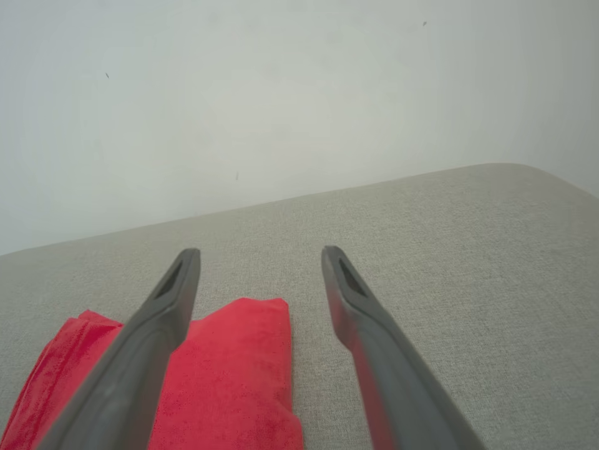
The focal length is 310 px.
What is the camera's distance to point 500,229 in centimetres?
33.2

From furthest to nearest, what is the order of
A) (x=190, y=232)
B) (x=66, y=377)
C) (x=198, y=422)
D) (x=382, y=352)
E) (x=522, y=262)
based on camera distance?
1. (x=190, y=232)
2. (x=522, y=262)
3. (x=66, y=377)
4. (x=198, y=422)
5. (x=382, y=352)

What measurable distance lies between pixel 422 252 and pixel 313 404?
0.187 meters

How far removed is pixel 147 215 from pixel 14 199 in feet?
1.084

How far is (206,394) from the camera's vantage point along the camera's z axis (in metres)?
0.182

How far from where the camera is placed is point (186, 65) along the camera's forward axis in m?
0.557

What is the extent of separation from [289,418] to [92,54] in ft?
2.241

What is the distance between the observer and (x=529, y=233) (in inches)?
12.64

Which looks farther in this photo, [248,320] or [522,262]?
[522,262]

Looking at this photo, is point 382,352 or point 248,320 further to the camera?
point 248,320

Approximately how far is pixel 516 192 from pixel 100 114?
725mm

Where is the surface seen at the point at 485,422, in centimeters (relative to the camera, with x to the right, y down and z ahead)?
(11.4, 12.0, 18.1)

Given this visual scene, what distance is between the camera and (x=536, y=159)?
0.655 meters

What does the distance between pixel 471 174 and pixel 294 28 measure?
0.379 metres

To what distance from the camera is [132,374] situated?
58 mm

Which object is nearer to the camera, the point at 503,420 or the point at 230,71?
the point at 503,420

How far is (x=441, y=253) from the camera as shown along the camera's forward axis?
0.310 m

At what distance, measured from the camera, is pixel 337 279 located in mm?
95

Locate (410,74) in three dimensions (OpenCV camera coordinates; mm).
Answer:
(198, -271, 581)

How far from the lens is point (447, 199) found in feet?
1.322

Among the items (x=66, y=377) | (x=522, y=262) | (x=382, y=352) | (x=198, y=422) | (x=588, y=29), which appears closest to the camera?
(x=382, y=352)

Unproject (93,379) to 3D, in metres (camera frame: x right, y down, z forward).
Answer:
(-0.042, 0.032, 0.055)

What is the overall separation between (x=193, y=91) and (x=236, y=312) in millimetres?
498
